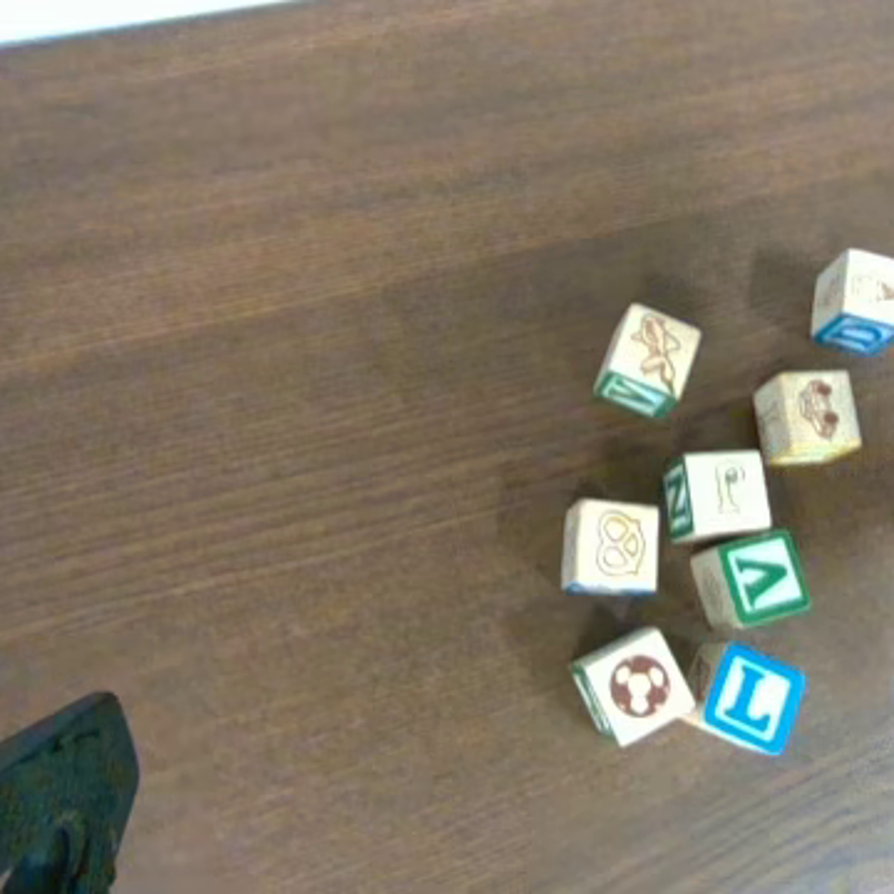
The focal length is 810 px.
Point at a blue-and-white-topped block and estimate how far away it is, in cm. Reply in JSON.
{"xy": [748, 686], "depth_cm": 28.3}
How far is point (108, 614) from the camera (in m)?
0.290
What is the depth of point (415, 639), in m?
0.303
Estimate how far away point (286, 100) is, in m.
0.354
